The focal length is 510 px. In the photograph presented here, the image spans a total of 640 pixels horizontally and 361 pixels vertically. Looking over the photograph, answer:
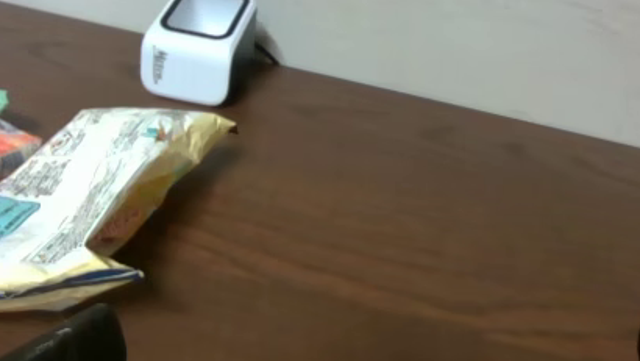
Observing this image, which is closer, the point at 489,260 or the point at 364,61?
the point at 489,260

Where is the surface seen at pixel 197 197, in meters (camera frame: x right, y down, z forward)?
(-0.091, 0.013, 0.394)

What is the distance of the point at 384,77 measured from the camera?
606 mm

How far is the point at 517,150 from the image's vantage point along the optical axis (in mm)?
518

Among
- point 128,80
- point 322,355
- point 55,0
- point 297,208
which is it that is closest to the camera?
point 322,355

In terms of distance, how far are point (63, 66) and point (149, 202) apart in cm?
30.9

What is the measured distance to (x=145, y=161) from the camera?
31.2 cm

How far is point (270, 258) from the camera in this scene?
349 mm

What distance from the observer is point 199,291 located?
319 mm

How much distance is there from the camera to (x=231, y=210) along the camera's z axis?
38.6 centimetres

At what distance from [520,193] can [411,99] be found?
0.20 meters

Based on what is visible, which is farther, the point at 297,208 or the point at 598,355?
the point at 297,208

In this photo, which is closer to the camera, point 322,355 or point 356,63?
point 322,355

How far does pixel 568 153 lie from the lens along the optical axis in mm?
526

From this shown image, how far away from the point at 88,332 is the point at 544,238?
0.38 meters

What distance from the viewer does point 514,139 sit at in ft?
1.76

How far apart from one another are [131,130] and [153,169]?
0.04 meters

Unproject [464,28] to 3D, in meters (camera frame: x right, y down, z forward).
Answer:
(0.164, -0.171, 0.554)

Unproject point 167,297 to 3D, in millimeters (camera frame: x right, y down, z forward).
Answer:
(-89, 69, 313)

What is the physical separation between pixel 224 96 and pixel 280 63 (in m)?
0.15

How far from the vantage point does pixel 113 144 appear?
0.34m

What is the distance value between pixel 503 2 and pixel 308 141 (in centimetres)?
26.7

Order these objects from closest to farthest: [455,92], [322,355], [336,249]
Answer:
[322,355] < [336,249] < [455,92]
